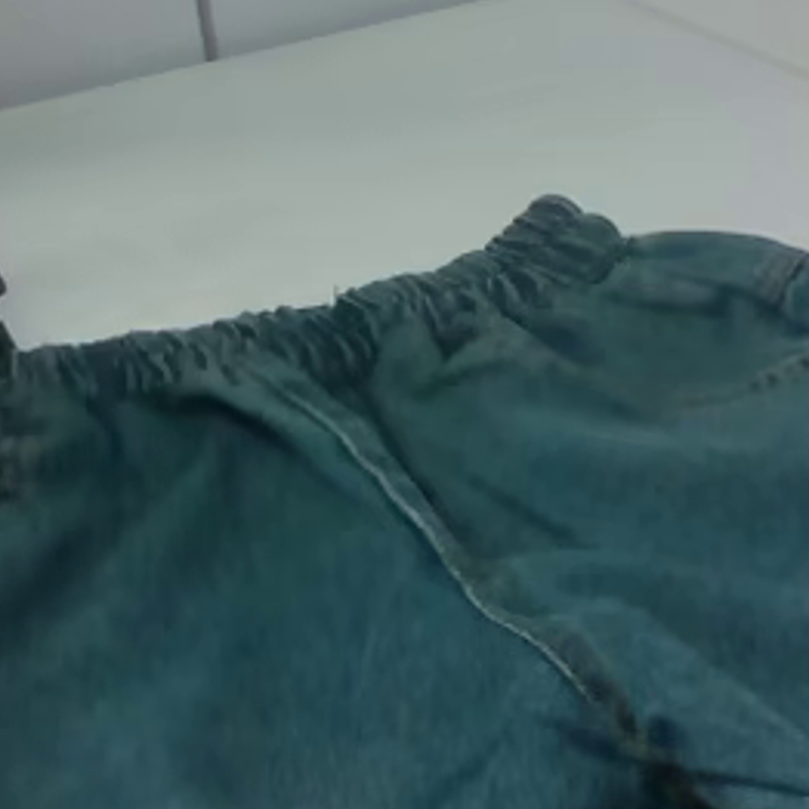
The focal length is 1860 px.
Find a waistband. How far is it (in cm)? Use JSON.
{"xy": [554, 245], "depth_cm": 64.4}
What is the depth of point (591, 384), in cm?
57.1
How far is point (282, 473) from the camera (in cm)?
54.8
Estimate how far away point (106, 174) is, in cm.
81.3
